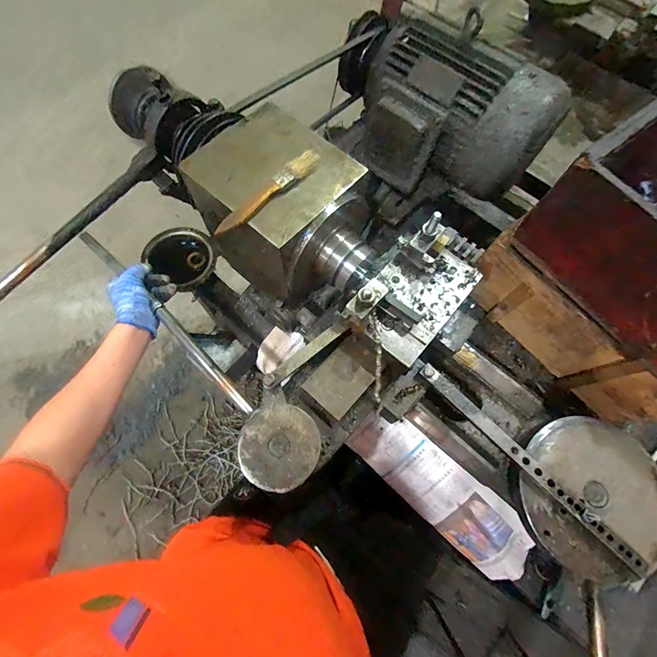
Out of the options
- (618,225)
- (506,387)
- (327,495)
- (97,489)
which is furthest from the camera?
(97,489)

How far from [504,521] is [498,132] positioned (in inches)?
23.24

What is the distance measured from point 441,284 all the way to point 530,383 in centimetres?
31.6

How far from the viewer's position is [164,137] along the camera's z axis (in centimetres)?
49.6

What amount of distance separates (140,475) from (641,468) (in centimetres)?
134.7

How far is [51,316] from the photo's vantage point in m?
1.44

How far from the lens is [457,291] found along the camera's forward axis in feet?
1.52

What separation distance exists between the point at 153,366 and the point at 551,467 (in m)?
1.35

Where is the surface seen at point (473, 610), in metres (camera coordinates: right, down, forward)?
(0.461, 0.897, 1.072)

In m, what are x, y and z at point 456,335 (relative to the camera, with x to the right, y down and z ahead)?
(0.190, 0.010, 0.503)

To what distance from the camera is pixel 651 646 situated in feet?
3.95

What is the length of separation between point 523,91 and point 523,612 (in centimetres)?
129.6

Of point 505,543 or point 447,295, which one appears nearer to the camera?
point 447,295

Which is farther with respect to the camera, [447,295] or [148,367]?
[148,367]

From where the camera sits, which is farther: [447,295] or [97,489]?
[97,489]

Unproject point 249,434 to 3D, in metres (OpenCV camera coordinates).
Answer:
(-0.097, 0.131, 0.417)

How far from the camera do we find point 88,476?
1.17 m

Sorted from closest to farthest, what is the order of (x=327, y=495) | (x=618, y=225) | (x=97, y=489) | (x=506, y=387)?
(x=618, y=225)
(x=506, y=387)
(x=327, y=495)
(x=97, y=489)

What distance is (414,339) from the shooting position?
0.44m

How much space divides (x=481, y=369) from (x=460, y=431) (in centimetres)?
9.7

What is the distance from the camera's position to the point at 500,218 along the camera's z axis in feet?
2.43

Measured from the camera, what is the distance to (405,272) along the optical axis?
47.3 centimetres

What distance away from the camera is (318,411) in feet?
1.50
